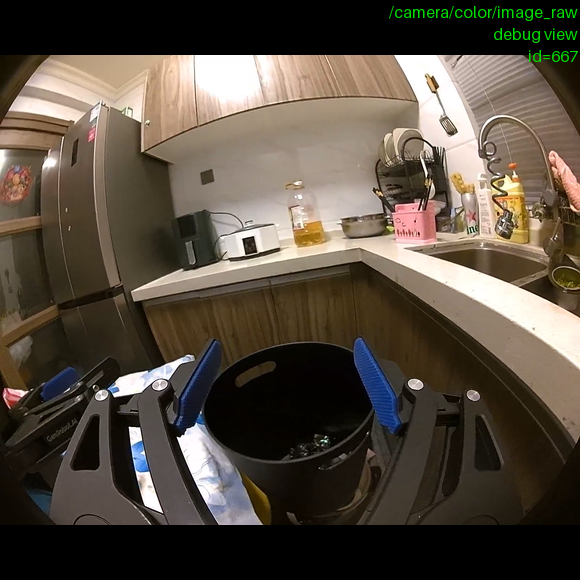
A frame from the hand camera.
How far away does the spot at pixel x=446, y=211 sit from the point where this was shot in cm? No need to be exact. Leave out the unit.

76

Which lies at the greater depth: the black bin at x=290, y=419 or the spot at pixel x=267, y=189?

spot at pixel x=267, y=189

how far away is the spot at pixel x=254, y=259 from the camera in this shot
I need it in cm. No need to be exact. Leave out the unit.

93

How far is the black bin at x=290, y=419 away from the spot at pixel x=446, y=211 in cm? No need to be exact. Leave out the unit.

100

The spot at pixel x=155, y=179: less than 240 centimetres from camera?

yes

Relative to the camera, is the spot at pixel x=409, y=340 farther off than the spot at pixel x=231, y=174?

no

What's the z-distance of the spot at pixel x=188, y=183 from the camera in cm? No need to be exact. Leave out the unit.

123

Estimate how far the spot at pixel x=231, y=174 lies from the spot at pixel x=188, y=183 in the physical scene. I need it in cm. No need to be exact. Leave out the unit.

31

